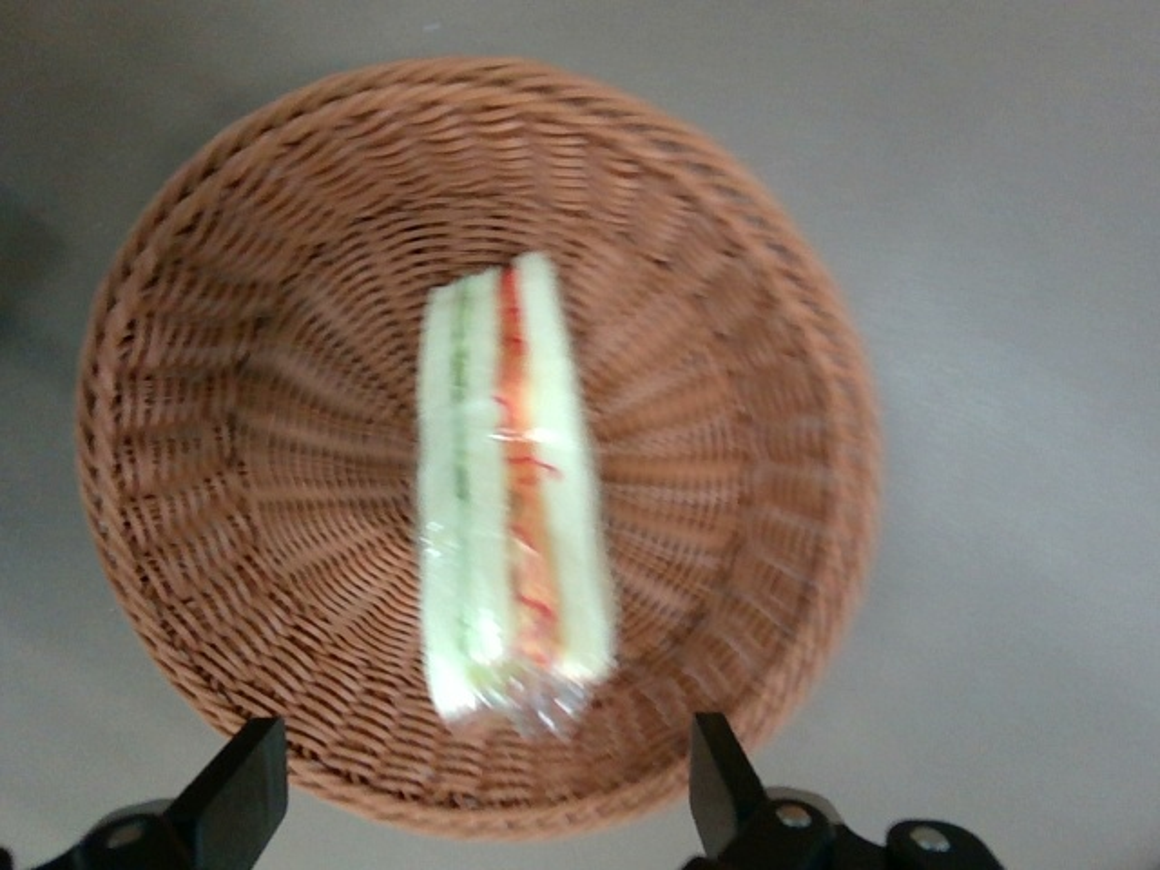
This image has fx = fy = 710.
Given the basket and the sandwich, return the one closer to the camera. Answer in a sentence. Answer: When the basket and the sandwich are compared by distance to the camera, the closer is the sandwich.
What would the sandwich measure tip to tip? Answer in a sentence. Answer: The object referred to as the sandwich is roughly 15.3 cm long.
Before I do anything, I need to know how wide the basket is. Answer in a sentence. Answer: Edge to edge, the basket spans 28.6 cm.
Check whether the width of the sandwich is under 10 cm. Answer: yes
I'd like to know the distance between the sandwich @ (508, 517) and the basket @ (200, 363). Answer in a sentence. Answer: The direct distance between the sandwich and the basket works out to 15.9 cm.
